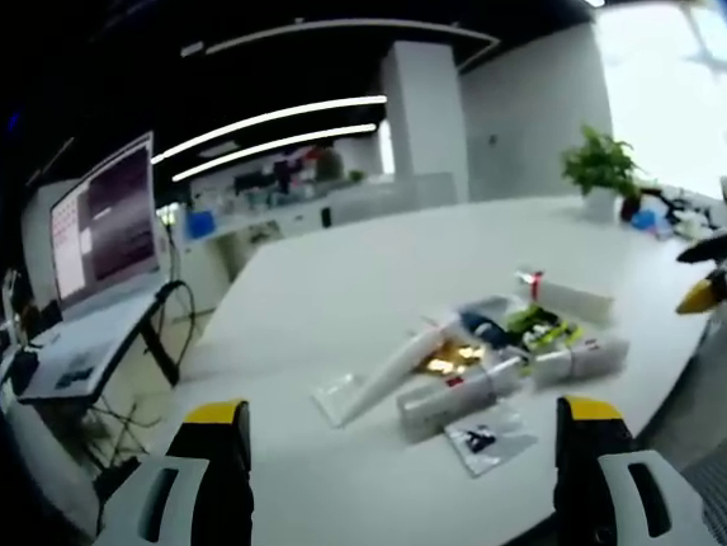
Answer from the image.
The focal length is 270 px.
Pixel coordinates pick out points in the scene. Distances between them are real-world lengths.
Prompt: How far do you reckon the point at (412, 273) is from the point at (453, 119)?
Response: 8.9ft

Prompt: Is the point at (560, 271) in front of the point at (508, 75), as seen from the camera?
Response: yes

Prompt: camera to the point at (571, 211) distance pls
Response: 2.9ft

